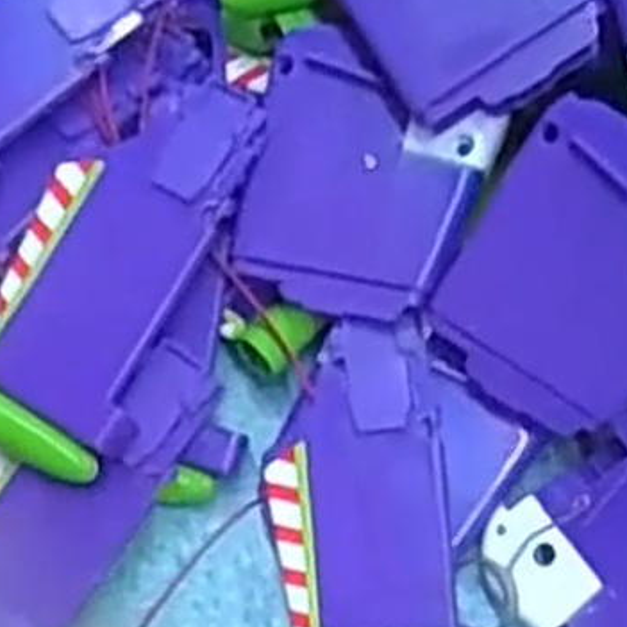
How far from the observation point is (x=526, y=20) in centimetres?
27.6

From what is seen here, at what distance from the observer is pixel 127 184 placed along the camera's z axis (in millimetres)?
293

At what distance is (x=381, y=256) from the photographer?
285 millimetres

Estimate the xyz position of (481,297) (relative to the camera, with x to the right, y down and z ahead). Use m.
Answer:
(0.035, -0.003, 0.280)

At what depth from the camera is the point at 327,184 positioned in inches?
11.47

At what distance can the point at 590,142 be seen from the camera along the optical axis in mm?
268

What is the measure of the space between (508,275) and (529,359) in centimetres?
1.8

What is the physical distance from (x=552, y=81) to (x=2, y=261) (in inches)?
4.87

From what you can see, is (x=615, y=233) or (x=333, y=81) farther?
(x=333, y=81)

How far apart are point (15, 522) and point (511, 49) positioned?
5.63 inches

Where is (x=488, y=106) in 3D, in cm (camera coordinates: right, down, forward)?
(3.6, -4.2, 27.8)

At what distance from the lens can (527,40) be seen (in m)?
0.275

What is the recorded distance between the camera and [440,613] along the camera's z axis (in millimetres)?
268

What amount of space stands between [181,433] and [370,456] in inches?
1.61

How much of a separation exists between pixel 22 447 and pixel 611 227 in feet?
0.424

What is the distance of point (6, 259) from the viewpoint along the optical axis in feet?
0.972

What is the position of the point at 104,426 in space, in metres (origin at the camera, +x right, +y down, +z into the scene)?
(-0.043, 0.023, 0.274)

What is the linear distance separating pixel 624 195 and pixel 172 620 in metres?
0.130

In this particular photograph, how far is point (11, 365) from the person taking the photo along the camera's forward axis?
0.933 ft
